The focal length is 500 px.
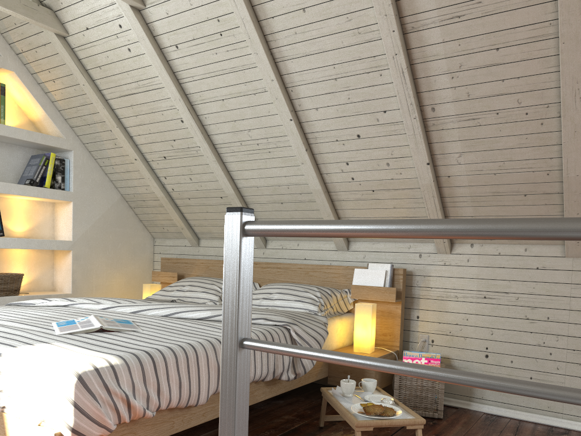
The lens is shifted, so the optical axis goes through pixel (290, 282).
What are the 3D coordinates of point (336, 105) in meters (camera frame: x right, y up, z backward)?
(0.21, 0.81, -2.28)

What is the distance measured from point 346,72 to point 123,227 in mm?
2149

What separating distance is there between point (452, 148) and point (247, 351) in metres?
1.78

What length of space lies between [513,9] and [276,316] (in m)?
1.44

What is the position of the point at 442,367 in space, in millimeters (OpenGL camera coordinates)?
(753, -416, -2467)

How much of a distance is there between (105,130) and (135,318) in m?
1.60

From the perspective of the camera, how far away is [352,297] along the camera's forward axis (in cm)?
274

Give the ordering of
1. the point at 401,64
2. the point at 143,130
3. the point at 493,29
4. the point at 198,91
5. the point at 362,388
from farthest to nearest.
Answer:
the point at 143,130
the point at 198,91
the point at 362,388
the point at 401,64
the point at 493,29

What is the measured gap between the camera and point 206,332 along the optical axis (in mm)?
1883

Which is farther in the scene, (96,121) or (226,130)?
(96,121)

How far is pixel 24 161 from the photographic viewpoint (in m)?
3.21

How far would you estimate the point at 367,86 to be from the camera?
214cm

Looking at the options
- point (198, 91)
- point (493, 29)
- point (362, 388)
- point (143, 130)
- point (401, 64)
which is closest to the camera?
point (493, 29)

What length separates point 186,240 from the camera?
3.68 m

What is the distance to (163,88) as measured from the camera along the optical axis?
8.67 feet

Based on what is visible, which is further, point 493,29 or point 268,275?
point 268,275

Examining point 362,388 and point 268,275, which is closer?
point 362,388

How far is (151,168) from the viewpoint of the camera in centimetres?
321

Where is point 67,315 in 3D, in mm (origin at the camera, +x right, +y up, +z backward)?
(-944, -140, -2110)

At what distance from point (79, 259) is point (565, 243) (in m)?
2.88

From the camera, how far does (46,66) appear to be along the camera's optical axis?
2896 millimetres

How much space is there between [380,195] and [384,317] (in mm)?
662

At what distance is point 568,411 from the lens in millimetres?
2339
